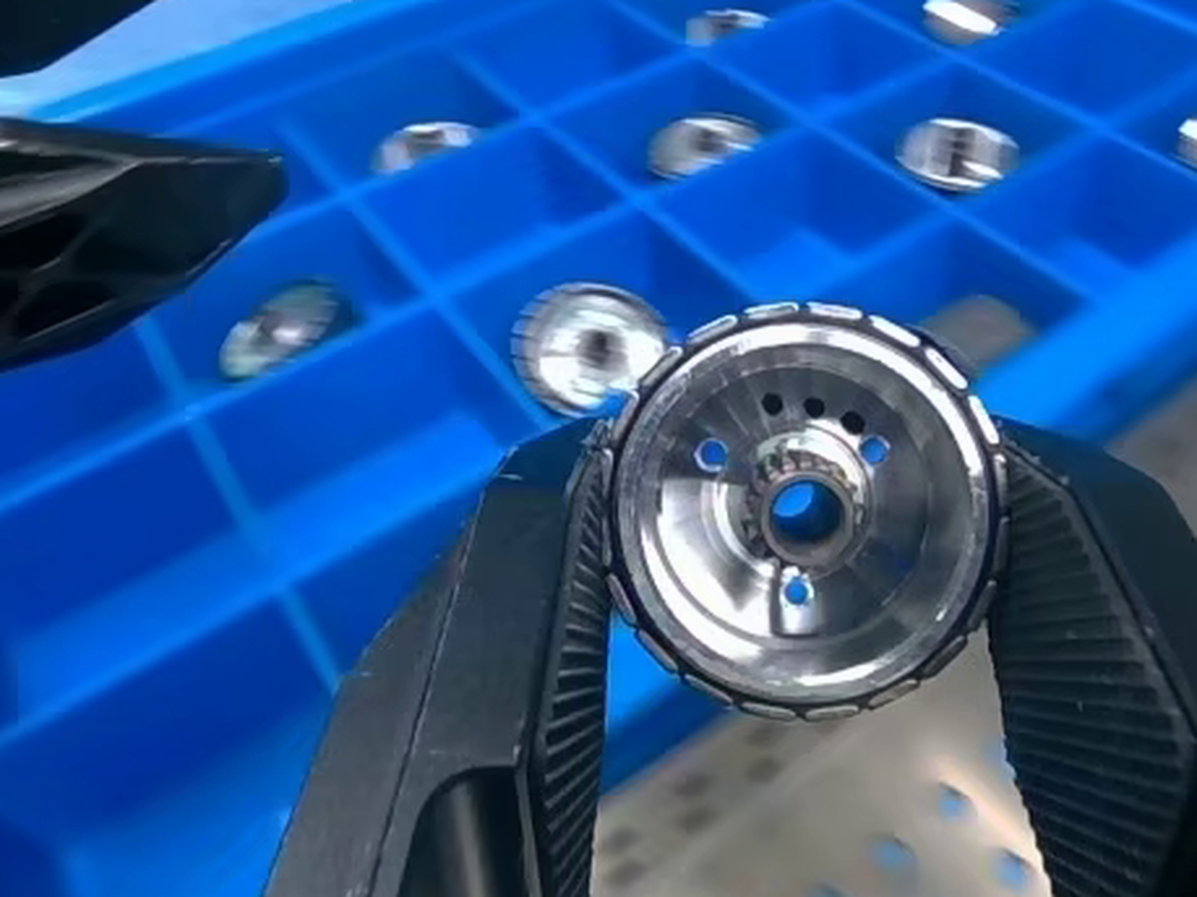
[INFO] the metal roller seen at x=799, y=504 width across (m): 0.033
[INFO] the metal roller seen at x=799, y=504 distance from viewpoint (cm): 9.1
